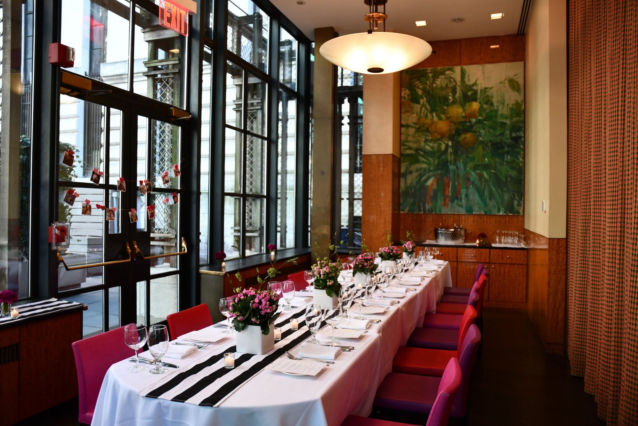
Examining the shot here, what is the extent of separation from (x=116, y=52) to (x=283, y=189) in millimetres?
4049

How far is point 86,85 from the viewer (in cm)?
408

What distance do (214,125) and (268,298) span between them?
401 cm

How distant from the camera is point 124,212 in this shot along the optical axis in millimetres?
4707

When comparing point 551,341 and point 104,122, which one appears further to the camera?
point 551,341

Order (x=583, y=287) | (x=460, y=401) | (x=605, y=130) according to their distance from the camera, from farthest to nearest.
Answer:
(x=583, y=287), (x=605, y=130), (x=460, y=401)

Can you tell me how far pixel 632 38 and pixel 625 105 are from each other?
0.48 metres

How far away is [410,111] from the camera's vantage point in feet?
29.2

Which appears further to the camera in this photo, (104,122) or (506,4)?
(506,4)

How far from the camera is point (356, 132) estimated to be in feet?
29.0

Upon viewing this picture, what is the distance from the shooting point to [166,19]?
4.32 meters

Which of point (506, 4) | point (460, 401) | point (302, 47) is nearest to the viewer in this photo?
point (460, 401)

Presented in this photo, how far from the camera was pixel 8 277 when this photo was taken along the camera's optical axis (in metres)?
3.62

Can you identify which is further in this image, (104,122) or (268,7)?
(268,7)

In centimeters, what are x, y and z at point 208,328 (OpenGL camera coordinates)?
(-71, -74, -306)

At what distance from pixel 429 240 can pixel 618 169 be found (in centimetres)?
550

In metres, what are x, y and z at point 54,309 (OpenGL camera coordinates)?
(-1.94, -0.71, -3.49)

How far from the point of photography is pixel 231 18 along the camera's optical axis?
6617mm

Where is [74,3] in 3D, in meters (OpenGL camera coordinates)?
(-2.12, 1.81, -4.13)

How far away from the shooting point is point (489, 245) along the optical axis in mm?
8125

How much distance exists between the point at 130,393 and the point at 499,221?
766cm

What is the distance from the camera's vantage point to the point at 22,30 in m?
3.72

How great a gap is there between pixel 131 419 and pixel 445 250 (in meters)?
6.78
